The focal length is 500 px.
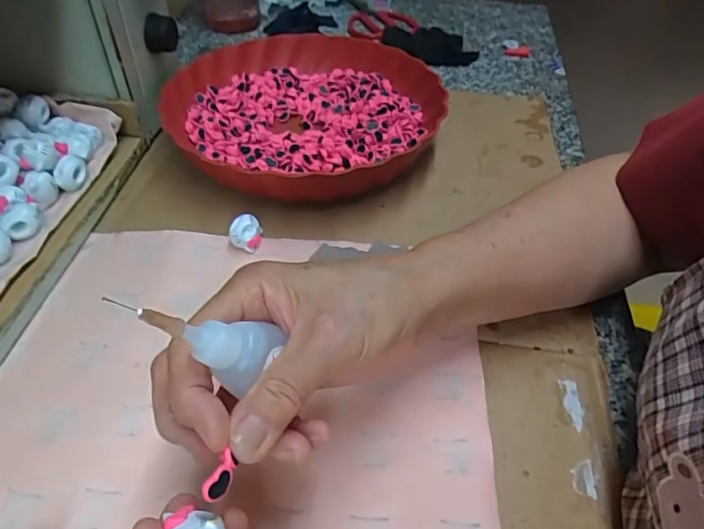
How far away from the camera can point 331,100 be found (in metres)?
0.508

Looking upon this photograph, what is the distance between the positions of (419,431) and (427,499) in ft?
0.119

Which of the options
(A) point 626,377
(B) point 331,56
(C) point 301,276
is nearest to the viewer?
(C) point 301,276

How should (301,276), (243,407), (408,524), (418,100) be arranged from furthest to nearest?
1. (418,100)
2. (408,524)
3. (301,276)
4. (243,407)

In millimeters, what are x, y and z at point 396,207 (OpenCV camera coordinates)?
(37, -47, 414)

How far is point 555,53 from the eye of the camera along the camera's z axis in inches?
25.47

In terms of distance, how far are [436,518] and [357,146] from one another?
305 millimetres

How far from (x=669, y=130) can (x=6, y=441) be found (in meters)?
0.409

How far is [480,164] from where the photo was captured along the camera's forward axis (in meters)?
0.456

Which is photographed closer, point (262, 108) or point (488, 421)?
point (488, 421)

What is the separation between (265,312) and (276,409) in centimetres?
4.1

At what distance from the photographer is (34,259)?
33.1 centimetres

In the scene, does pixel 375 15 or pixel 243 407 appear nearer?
pixel 243 407

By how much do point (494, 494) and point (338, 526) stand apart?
0.264 ft

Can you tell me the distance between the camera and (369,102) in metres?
0.481

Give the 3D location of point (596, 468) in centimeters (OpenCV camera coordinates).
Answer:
(13.0, 10.9, 26.7)

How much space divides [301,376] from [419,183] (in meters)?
0.269

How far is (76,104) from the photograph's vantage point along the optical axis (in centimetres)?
40.8

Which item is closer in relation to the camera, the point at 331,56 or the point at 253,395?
the point at 253,395

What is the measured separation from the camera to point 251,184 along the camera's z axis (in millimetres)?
376

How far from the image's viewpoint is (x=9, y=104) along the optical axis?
0.388 m

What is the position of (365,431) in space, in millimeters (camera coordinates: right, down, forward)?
(7, 92, 276)

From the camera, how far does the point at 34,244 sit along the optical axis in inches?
13.17
